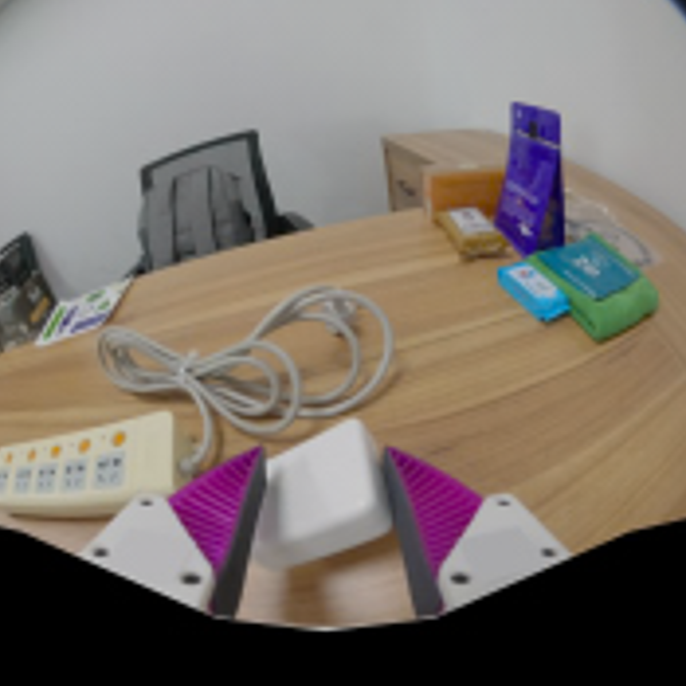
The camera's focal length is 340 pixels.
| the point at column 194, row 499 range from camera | 103 millimetres |
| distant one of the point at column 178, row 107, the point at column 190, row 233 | the point at column 178, row 107 |
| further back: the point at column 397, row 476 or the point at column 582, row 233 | the point at column 582, row 233 |
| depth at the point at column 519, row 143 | 346 millimetres |
